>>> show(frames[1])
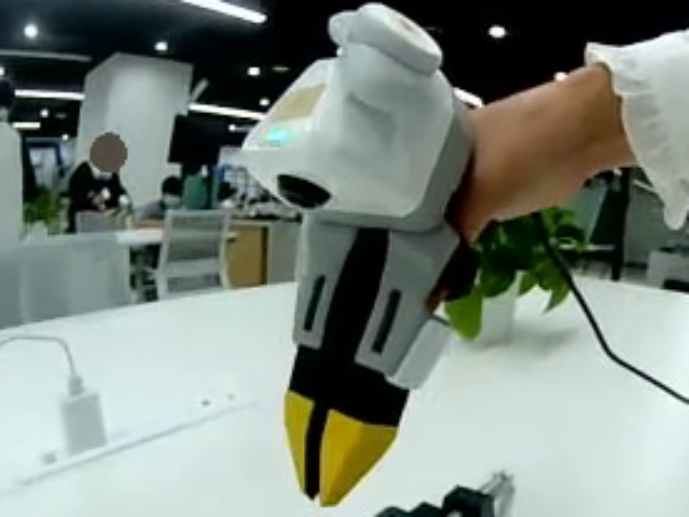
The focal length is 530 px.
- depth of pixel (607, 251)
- 1.95 m
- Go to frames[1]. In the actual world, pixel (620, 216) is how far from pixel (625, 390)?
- 1.59 m
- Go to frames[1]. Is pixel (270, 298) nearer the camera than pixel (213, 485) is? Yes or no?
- no
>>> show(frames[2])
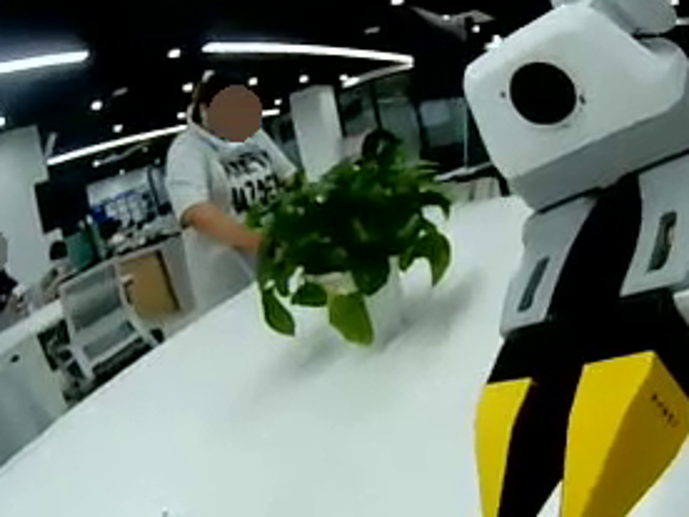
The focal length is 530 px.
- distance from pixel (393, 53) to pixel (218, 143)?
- 4.60 m
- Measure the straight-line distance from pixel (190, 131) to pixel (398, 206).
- 1.11 m
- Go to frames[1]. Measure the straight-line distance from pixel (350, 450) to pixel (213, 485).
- 0.23 m
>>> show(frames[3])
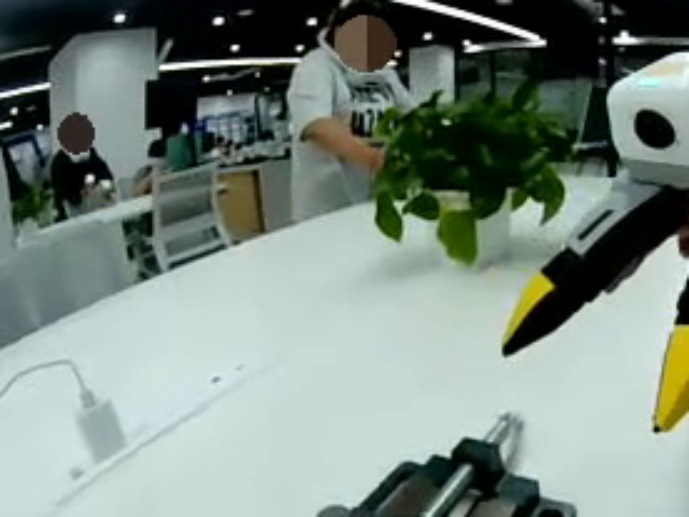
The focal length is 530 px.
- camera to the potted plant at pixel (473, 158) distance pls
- 0.78 m
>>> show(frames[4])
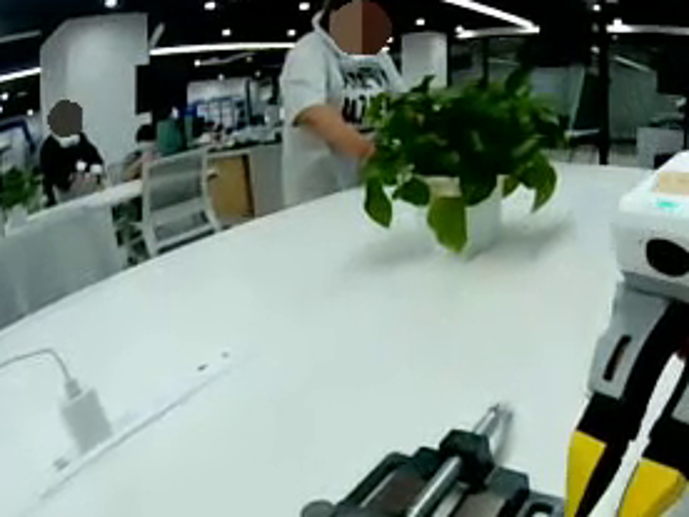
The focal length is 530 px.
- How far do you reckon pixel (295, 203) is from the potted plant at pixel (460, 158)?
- 1.09 m
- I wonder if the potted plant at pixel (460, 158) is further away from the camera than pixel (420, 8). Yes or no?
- no
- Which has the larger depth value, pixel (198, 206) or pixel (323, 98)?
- pixel (198, 206)
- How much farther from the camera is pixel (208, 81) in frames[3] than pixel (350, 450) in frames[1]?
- 5.93 m
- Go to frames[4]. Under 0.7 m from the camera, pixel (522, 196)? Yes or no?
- no
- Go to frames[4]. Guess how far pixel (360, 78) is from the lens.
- 1.70 m
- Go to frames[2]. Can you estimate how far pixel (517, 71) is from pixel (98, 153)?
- 6.64 m
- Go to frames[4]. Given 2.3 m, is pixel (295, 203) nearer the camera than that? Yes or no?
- yes
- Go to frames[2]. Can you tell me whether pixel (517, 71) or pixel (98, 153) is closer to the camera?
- pixel (517, 71)
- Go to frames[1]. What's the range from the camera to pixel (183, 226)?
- 3.17 m
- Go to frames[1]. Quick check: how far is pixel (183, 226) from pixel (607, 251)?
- 2.41 m
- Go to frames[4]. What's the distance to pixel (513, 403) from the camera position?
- 0.41 m
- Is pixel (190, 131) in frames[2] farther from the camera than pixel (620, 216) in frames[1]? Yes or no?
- no
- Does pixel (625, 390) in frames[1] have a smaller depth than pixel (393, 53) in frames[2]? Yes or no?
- yes
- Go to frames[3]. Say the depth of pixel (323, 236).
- 1.26 m
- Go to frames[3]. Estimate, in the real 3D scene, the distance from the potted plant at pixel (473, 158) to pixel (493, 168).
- 0.03 m
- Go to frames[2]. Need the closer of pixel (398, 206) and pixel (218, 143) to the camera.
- pixel (398, 206)
